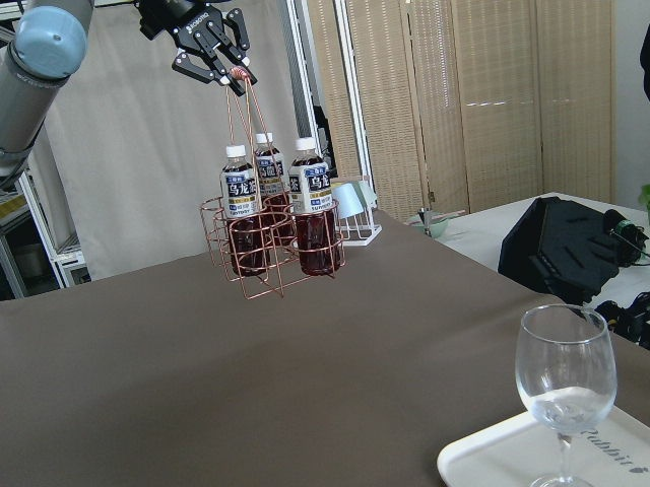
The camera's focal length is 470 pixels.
What distance separates point column 429, row 234 from the camera? [m] Just the number. -> 1.45
Please report the distance between the lens and point column 363, row 214. [m] Just the number. -> 1.42
Compute the depth of point column 73, row 318 in camera coordinates. [m] Just the number. -> 1.14
Tell me the distance between the camera and point column 454, row 149. [m] Just the number. -> 2.22
Compute the depth of point column 481, row 19 in camera coordinates. [m] Just the number. -> 2.12
Measure the straight-line distance from point column 363, row 214 to point column 610, row 178. [m] Just the number. -> 1.72
